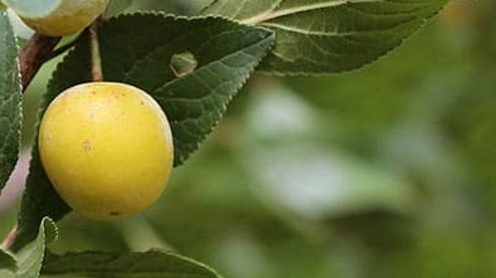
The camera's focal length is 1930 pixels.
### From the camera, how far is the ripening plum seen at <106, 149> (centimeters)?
38.6 centimeters

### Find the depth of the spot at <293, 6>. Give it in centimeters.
41.0 centimeters

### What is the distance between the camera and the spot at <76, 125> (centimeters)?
39.0 centimeters

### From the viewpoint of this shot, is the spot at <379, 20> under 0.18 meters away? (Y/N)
N

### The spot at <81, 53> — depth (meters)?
0.414 meters

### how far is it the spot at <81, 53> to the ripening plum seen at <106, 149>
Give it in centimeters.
3.3 centimeters

